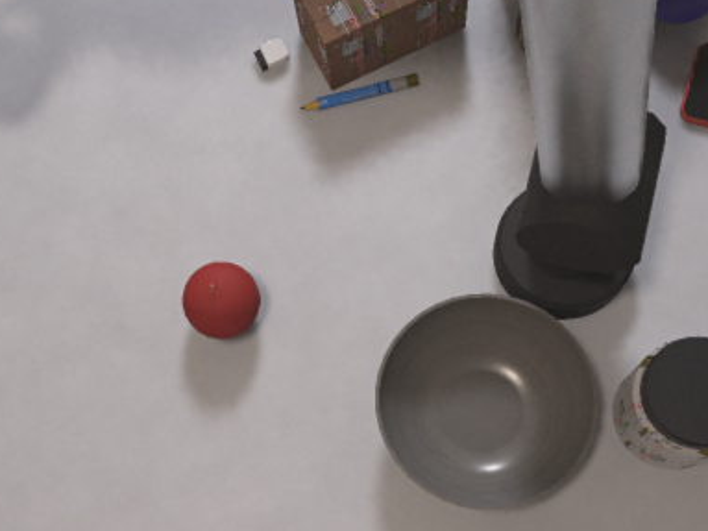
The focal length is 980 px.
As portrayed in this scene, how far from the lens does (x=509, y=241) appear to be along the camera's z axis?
31.33 inches

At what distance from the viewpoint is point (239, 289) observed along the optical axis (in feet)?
2.54

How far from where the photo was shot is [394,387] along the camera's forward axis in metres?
0.77

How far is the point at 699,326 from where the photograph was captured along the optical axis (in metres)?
0.80

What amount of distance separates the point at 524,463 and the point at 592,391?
0.259 feet

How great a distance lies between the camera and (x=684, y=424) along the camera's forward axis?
678mm

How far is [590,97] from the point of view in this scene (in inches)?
20.55

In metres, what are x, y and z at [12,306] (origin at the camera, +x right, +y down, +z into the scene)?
(-0.298, 0.035, 0.839)

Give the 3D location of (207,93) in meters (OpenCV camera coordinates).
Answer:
(-0.133, -0.156, 0.895)

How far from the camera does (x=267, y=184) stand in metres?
0.86

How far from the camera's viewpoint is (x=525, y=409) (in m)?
0.78

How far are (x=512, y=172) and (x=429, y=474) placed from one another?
0.891ft
